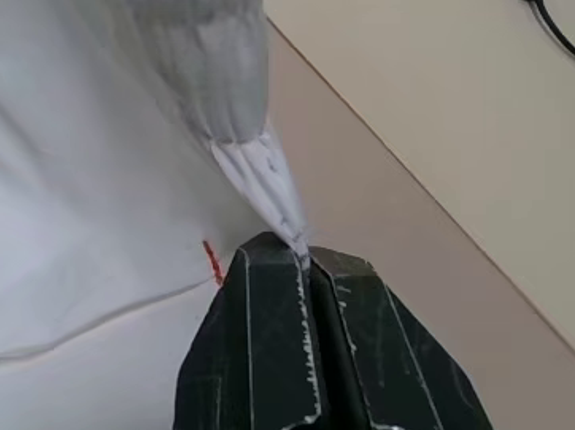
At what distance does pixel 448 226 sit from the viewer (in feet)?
1.02

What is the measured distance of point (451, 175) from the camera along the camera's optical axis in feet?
1.08

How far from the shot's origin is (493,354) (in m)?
0.28

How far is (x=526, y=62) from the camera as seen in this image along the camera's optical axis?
41.1 cm

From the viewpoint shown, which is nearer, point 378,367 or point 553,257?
point 378,367

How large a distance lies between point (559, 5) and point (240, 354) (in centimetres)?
47.6

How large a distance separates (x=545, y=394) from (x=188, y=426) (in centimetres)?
26.8

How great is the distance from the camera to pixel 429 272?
11.49 inches

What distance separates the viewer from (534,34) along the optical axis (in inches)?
17.02

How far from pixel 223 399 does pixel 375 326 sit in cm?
1.9

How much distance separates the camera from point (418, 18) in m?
0.38

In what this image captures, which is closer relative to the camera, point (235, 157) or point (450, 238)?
point (235, 157)

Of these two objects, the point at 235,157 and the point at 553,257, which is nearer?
the point at 235,157

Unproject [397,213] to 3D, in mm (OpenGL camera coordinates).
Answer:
(52, 1, -300)

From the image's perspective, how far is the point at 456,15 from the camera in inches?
15.88

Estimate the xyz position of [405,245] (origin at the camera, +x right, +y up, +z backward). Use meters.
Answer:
(0.054, -0.014, -0.294)

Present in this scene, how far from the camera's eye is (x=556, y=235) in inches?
13.50

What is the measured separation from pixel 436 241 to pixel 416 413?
0.25m

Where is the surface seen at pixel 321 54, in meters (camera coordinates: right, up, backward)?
(0.018, 0.083, -0.330)
